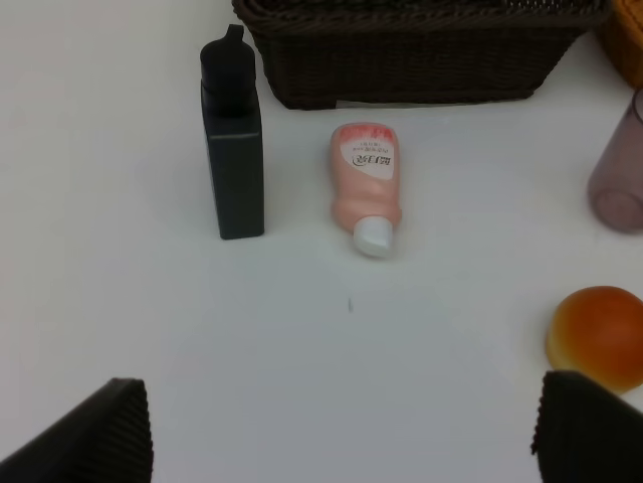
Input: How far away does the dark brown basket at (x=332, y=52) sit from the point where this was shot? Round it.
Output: 47 centimeters
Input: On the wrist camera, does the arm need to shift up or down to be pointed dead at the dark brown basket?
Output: up
